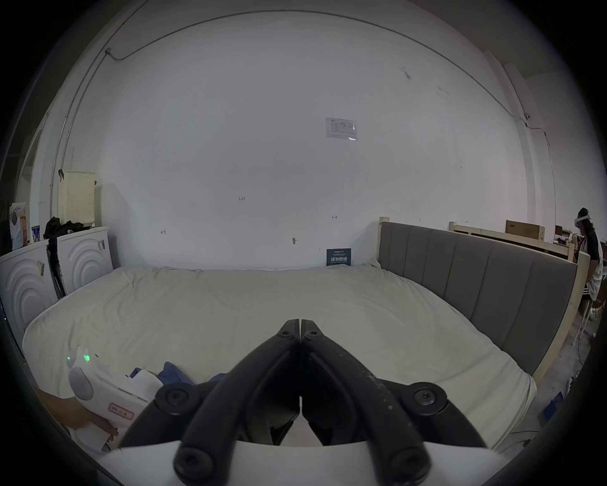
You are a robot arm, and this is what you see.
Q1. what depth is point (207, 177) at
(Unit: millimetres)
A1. Roughly 1052 mm from the viewpoint.

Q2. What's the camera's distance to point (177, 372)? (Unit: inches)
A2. 11.5 in, roughly.

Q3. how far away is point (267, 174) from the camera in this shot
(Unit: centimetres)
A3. Roughly 109.8 cm.

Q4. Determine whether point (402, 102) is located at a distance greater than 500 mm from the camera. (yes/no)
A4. yes

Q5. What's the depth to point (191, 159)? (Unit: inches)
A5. Close to 39.9 in.

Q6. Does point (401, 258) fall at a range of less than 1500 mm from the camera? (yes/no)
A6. yes

